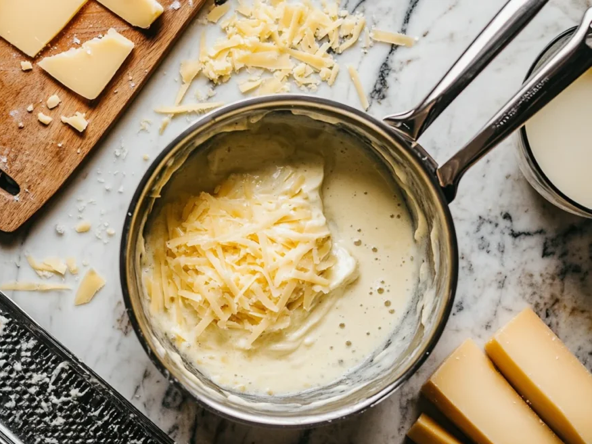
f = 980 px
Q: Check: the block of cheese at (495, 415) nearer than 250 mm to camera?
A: nope
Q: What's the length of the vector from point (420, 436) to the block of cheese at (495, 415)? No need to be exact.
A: about 42 mm
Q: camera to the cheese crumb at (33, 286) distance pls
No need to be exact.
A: about 547 mm
